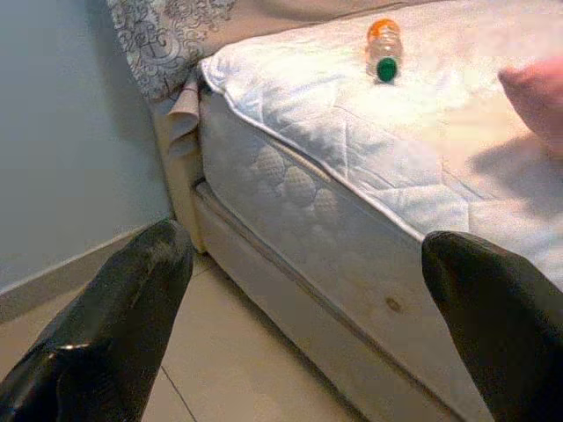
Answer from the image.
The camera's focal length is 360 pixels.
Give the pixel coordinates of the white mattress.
(335, 132)
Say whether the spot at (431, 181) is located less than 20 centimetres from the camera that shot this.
nope
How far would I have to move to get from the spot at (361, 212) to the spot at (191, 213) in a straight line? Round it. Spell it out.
fifty-nine centimetres
